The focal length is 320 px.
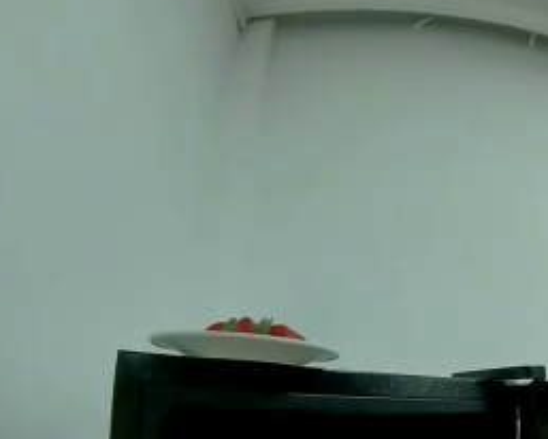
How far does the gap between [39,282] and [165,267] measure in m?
0.41

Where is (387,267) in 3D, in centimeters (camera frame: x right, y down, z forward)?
(35.4, 13.9, 97.6)

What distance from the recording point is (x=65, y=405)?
1.640ft

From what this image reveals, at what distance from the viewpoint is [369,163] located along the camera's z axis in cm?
115.2

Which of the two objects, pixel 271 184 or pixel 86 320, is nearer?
pixel 86 320

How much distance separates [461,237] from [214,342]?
102.2cm

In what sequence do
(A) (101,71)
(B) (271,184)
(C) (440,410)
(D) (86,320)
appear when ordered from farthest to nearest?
(B) (271,184) → (A) (101,71) → (D) (86,320) → (C) (440,410)

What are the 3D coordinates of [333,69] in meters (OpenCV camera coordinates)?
(0.231, -0.642, 1.389)

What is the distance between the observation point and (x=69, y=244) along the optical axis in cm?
59.9

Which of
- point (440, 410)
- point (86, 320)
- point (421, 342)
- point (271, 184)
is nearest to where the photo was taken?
point (440, 410)

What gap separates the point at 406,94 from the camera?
4.164 feet

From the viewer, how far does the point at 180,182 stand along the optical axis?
40.29 inches

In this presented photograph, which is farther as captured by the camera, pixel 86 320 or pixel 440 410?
pixel 86 320

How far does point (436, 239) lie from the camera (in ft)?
3.24

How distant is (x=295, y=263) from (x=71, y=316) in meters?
0.66

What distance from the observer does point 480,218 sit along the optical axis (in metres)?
0.99

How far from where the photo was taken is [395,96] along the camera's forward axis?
1.27 m

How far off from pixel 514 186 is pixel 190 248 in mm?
1150

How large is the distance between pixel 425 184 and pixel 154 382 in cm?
110.0

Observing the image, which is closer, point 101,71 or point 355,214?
point 101,71

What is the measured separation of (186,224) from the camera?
1044 mm

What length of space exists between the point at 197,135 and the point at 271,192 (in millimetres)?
315

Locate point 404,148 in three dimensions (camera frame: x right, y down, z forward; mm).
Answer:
(456, -278, 1159)
